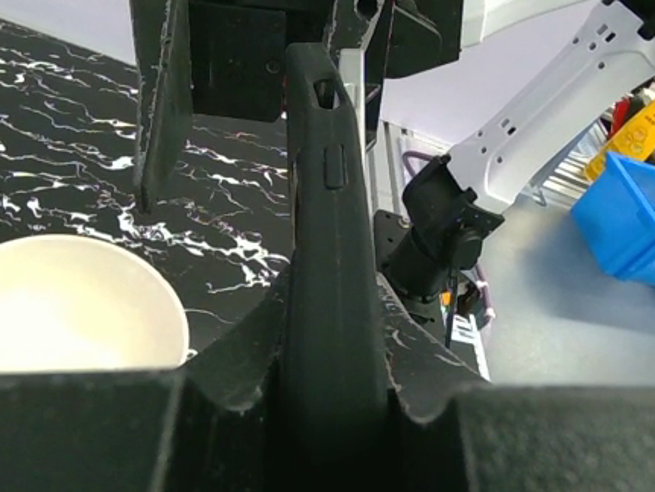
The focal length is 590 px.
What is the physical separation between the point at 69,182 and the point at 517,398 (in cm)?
57.6

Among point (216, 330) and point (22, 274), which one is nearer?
point (22, 274)

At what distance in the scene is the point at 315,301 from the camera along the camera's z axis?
85 millimetres

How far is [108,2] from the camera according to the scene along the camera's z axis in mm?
726

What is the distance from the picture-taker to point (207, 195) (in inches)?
24.24

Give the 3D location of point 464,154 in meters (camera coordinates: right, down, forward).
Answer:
(0.122, -0.082, 0.523)

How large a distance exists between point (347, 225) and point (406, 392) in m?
0.030

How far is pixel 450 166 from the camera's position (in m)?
0.533

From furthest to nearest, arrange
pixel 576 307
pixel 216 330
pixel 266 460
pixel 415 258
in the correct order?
pixel 576 307
pixel 415 258
pixel 216 330
pixel 266 460

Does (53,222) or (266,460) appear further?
(53,222)

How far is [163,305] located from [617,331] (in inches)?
22.98

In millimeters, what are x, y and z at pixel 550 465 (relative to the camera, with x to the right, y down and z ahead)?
(14, 13, 36)

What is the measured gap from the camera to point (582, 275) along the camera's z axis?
803 millimetres

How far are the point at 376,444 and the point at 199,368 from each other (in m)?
0.027

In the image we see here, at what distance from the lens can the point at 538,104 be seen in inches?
18.69

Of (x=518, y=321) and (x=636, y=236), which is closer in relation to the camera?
(x=518, y=321)

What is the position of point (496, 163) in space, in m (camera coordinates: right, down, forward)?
(0.145, -0.071, 0.502)

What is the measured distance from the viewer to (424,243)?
566mm

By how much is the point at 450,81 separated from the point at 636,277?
0.382m

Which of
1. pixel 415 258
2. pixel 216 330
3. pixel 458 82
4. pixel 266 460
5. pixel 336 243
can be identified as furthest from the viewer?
pixel 458 82

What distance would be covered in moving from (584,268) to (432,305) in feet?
1.055

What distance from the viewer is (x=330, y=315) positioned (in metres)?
0.083

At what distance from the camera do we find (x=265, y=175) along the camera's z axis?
0.677 meters
